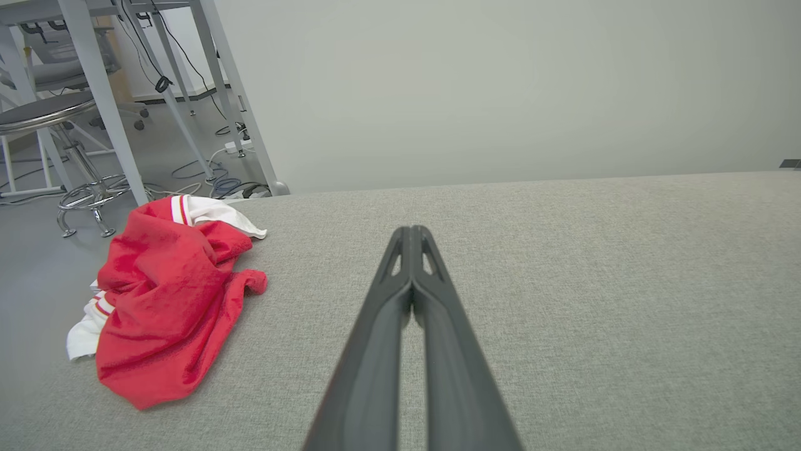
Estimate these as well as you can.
I want a half-size crop that includes the garment at 163,311. Which half do I discard, left or right?
=> right
To move the garment at 163,311 closer to the middle of the picture, which way would it have to go, right or left?
=> right
